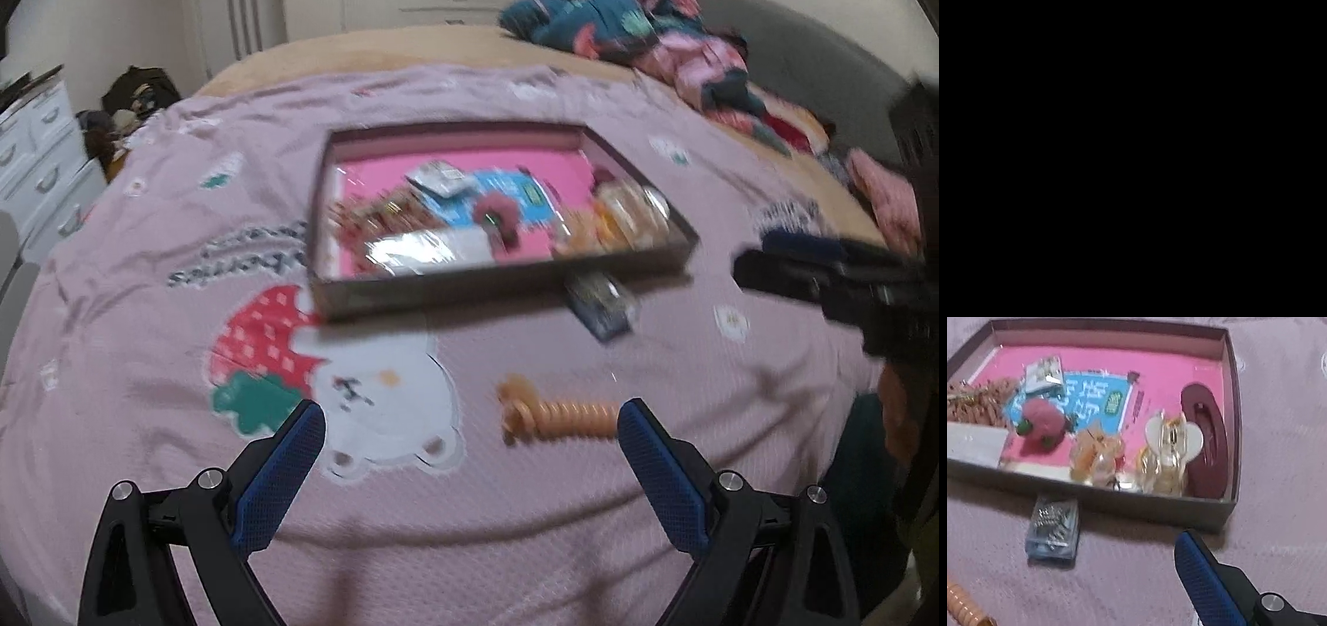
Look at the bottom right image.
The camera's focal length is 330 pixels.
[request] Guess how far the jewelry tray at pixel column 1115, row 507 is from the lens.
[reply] approximately 230 millimetres
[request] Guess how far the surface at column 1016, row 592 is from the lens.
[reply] approximately 199 millimetres
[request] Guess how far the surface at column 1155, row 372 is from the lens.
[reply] approximately 345 millimetres
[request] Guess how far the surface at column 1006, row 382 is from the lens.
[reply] approximately 320 millimetres
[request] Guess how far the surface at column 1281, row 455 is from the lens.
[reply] approximately 269 millimetres
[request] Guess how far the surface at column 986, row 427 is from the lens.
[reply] approximately 263 millimetres
